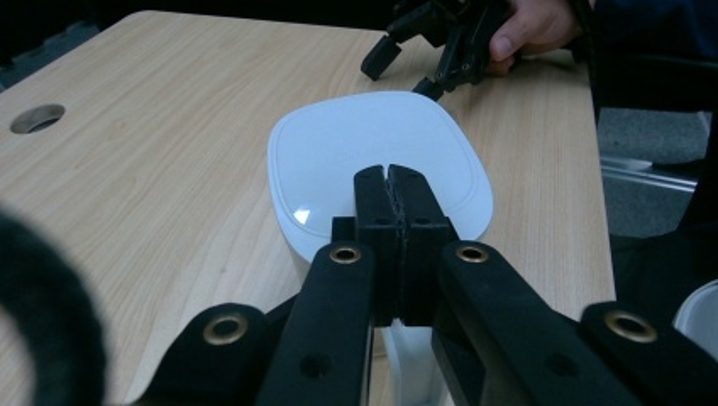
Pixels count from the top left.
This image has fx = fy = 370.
Question: What's the length of the vector from the spot at (180,16) to the spot at (551,298)?
A) 261.8cm
B) 121.8cm
C) 563.1cm
D) 56.6cm
Answer: D

Question: Identify whichever of the spot at (515,110) and the spot at (180,16) lies farther from the camera.
A) the spot at (515,110)
B) the spot at (180,16)
Answer: B

Question: How much distance separates the camera from the spot at (551,298)?
A) 21.7cm
B) 34.0cm
C) 13.9cm
D) 53.3cm
Answer: A

Question: Distance from the spot at (515,110) to the spot at (544,136)?
A) 2.2cm
B) 4.0cm
C) 7.2cm
Answer: B

